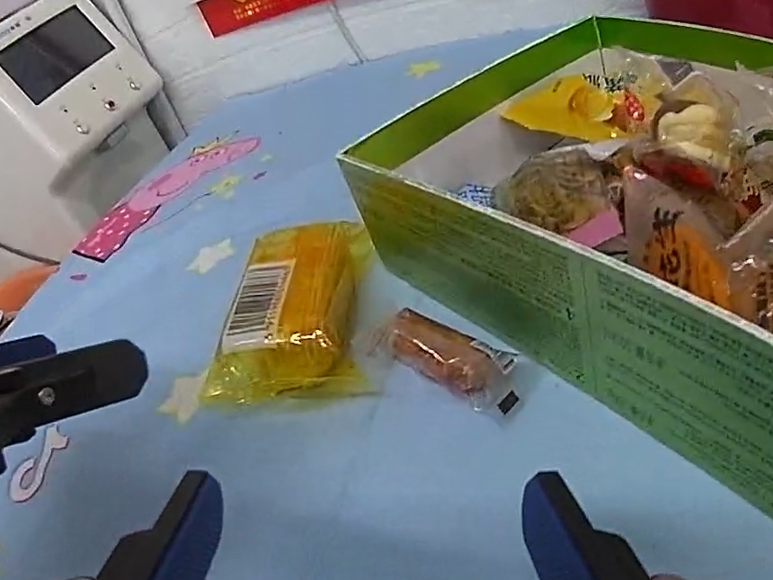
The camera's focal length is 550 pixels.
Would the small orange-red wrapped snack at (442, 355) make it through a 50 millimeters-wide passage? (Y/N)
Y
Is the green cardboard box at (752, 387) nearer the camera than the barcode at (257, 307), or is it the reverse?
The green cardboard box
